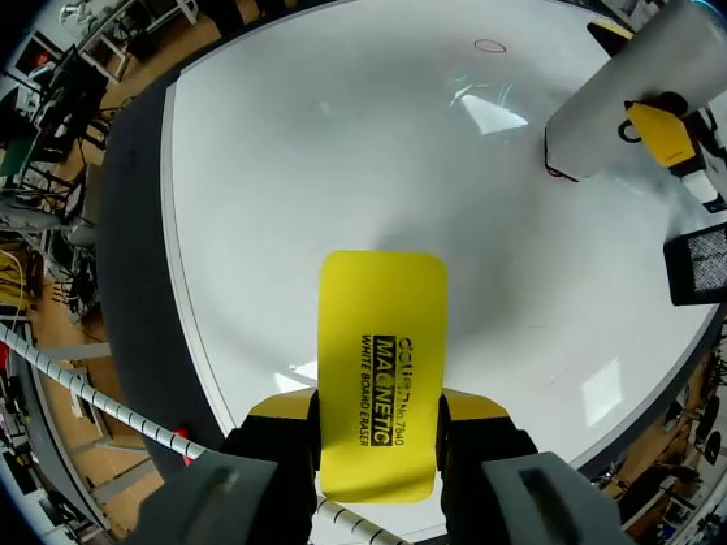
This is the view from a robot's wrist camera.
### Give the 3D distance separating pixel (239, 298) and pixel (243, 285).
about 0.010 m

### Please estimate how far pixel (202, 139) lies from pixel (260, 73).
about 0.091 m

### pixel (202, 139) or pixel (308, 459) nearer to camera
pixel (308, 459)

